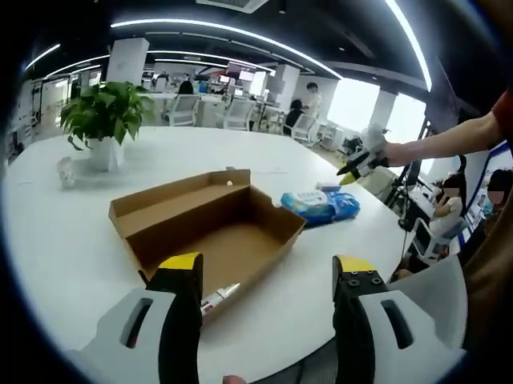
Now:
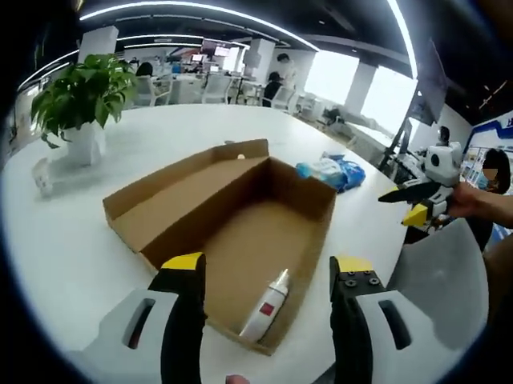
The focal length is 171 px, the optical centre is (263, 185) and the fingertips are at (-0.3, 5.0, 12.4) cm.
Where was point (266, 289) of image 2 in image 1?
[213, 293]
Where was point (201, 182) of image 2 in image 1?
[189, 200]
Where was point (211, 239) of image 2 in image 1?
[186, 248]
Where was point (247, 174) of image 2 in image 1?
[225, 197]
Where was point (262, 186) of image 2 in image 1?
[243, 210]
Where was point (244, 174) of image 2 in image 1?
[222, 197]
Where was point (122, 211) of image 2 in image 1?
[123, 213]
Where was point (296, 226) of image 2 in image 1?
[262, 246]
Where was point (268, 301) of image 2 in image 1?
[214, 305]
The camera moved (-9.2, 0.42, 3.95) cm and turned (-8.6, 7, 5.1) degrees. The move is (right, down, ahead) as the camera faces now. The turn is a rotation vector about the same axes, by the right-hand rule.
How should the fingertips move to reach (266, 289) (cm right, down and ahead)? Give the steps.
In image 1: (213, 293)
Lens distortion: too large to triangulate
Estimated depth ≈ 19.1 cm
Right of the camera ≈ 0.4 cm
Down from the camera ≈ 13.6 cm
Offset = (right, down, depth) - fingertips = (0.4, 13.6, 19.1) - (-0.3, 5.0, 12.4) = (0.7, 8.6, 6.7) cm
Would the fingertips close on that exact spot? no
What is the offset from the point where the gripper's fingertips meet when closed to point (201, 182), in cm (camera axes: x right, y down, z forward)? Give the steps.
In image 1: (189, 200)
Lens distortion: too large to triangulate
Estimated depth ≈ 28.0 cm
Right of the camera ≈ -10.7 cm
Down from the camera ≈ -0.6 cm
Offset = (right, down, depth) - fingertips = (-10.7, -0.6, 28.0) - (-0.3, 5.0, 12.4) = (-10.4, -5.6, 15.6) cm
Would the fingertips close on that exact spot? no
